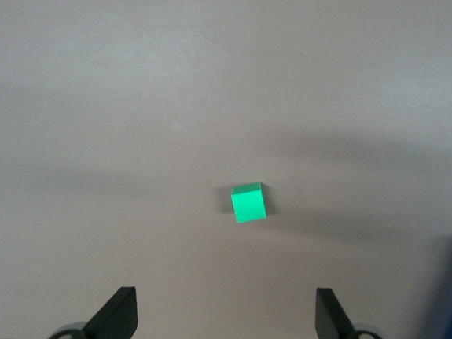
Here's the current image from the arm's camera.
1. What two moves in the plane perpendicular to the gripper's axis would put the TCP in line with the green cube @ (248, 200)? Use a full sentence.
The sideways and vertical offset from the gripper's axis to the green cube @ (248, 200) is 1.2 cm right and 3.6 cm up.
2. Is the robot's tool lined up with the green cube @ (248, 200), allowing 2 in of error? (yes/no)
Yes
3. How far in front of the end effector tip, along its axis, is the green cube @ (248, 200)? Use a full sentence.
Along the gripper's pointing direction, the green cube @ (248, 200) lies ahead of the fingertips by 19.2 cm.
